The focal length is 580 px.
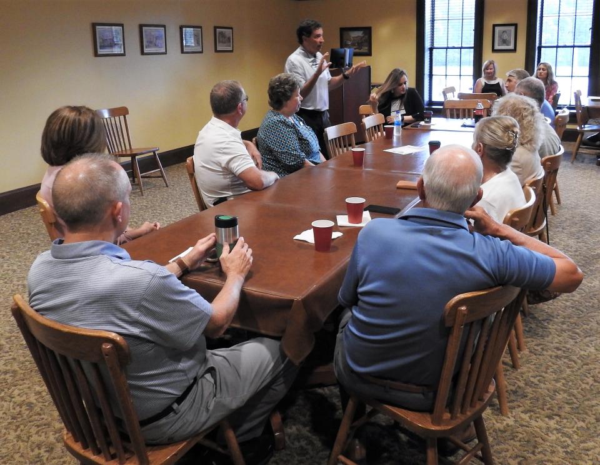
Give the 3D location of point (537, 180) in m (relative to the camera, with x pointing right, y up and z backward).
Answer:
(1.12, 0.24, -2.71)

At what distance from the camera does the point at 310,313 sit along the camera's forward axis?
1762 mm

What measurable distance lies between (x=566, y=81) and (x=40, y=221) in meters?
7.44

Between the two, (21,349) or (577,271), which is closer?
(577,271)

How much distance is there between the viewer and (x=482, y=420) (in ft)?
6.13

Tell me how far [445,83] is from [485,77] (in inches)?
66.1

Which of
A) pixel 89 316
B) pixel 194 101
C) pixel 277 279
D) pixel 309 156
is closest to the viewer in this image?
pixel 89 316

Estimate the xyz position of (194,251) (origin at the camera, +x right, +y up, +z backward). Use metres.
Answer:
(-0.35, -0.06, -1.94)

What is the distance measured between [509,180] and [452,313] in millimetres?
1205

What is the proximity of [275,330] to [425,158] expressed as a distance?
2.24 meters

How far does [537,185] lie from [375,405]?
1.55 metres

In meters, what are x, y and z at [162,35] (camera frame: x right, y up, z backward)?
(-1.68, 2.40, -7.03)

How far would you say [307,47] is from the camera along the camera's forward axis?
17.1 feet

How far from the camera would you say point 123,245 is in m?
2.23

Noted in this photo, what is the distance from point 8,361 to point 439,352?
2250 millimetres

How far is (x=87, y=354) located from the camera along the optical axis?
4.31ft

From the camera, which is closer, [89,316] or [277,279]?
[89,316]

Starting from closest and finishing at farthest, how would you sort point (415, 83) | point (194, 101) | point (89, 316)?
point (89, 316), point (194, 101), point (415, 83)

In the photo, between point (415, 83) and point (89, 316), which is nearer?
point (89, 316)

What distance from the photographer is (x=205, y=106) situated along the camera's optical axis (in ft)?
26.2

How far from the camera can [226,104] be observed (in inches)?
118

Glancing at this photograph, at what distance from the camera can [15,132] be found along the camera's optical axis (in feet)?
18.0

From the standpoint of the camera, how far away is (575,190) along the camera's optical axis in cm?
572
